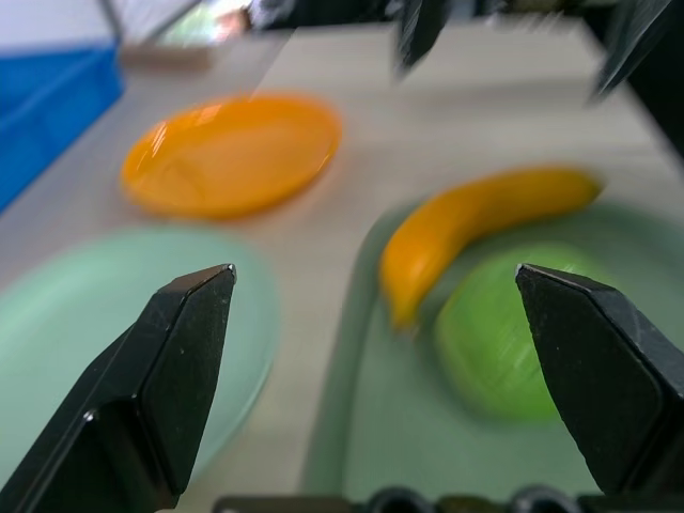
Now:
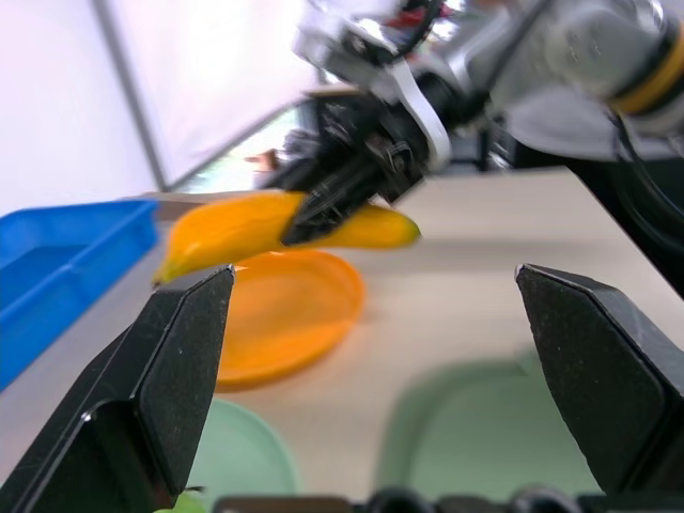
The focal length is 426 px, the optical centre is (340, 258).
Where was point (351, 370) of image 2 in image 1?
[327, 203]
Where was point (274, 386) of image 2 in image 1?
[250, 219]
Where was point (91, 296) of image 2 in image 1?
[56, 147]
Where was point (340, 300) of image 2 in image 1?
[317, 140]
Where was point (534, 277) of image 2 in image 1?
on the gripper
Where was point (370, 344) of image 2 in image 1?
[347, 180]
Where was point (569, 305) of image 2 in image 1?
on the gripper
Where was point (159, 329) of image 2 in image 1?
on the gripper
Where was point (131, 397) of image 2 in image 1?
on the gripper
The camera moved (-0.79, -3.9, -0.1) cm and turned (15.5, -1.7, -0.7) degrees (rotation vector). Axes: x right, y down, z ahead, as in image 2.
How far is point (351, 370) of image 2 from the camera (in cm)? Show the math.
Same point in image 1: (327, 203)
Lens distortion: small
Corrected for the turn = (327, 203) rotated by (-15.5, 1.7, 0.7) degrees = (340, 319)
Parallax in y = 319 - 370 = -51 px
Pixels from centre = 319 - 258 = 61 px
Depth = (focal length * move down - pixels from centre * move ahead) / parallax = (426 * (-3.9) - 61 * (-0.1)) / (-51) = (-1661.4 - (-6.1)) / (-51) = -1655.3 / (-51) = 32.5 cm
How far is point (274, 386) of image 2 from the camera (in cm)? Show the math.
Same point in image 1: (250, 219)
Lens distortion: small
Corrected for the turn = (250, 219) rotated by (-15.5, 1.7, 0.7) degrees = (262, 334)
Parallax in y = 334 - 386 = -52 px
Pixels from centre = 334 - 258 = 76 px
Depth = (focal length * move down - pixels from centre * move ahead) / parallax = (426 * (-3.9) - 76 * (-0.1)) / (-52) = (-1661.4 - (-7.6)) / (-52) = -1653.8 / (-52) = 31.8 cm
